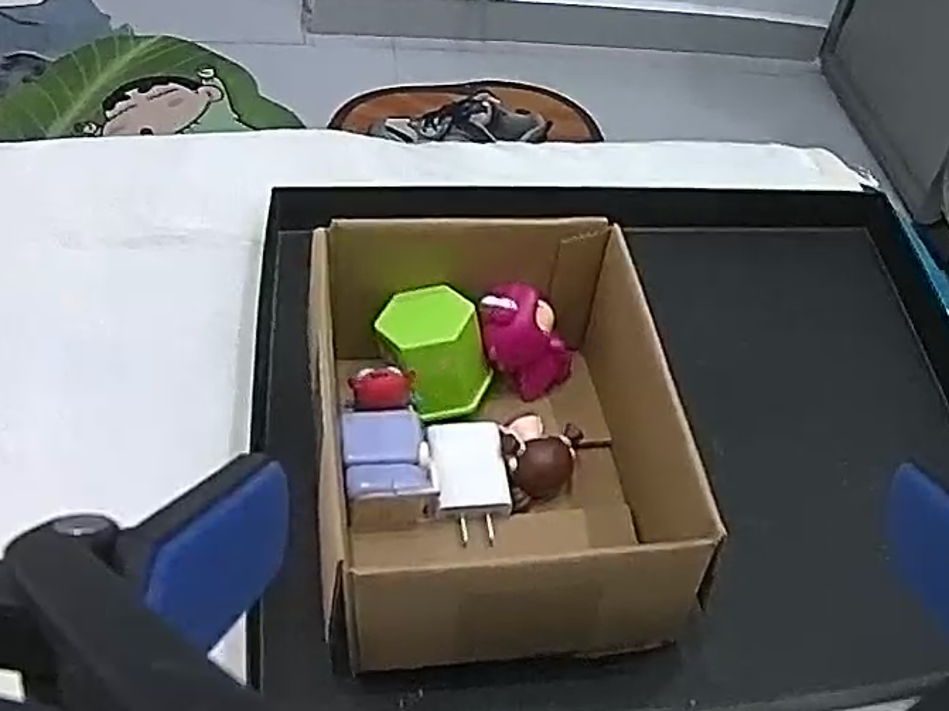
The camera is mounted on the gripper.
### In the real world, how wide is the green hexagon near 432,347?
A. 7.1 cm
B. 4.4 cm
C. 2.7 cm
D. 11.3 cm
B

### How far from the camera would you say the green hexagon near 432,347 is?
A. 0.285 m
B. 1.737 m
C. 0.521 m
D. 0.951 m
C

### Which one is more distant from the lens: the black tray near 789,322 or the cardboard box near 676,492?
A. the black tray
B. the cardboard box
A

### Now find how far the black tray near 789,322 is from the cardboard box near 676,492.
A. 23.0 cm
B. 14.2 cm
A

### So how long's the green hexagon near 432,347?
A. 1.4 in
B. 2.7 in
B

